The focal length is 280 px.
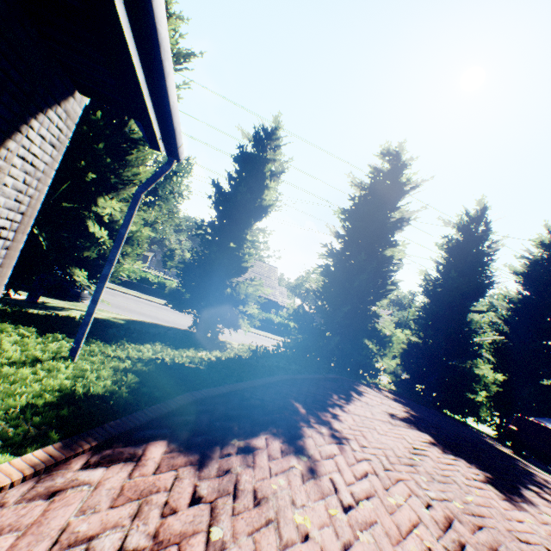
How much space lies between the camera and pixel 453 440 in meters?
5.95

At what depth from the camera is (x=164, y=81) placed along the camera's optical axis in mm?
2432

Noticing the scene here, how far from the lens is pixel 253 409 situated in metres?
3.96

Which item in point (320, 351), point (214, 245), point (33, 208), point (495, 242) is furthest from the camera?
point (495, 242)

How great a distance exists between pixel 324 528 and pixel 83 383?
2820 mm

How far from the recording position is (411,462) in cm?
396

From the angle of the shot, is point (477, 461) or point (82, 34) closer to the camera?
point (82, 34)

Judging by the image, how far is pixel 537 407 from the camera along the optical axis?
1400 centimetres

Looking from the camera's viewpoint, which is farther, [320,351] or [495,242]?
[495,242]

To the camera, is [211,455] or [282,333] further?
[282,333]

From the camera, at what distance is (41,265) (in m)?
8.03

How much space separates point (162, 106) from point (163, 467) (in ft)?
11.1

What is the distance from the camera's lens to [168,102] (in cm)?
272

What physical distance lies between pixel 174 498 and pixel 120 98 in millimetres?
4260

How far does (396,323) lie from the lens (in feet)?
151

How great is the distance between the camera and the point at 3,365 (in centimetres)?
304

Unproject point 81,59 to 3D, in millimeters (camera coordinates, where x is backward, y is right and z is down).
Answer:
(-2928, -2063, -2292)

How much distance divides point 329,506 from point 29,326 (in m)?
5.68

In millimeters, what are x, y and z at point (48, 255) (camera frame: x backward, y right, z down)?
(-9250, -7617, -679)

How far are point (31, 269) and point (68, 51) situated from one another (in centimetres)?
789

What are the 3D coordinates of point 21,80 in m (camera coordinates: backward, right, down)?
(-2.74, -2.53, -1.94)

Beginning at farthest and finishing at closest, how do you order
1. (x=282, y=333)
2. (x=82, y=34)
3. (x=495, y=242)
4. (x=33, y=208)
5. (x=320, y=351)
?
(x=282, y=333), (x=495, y=242), (x=320, y=351), (x=33, y=208), (x=82, y=34)

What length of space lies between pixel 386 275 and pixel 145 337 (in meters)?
8.97
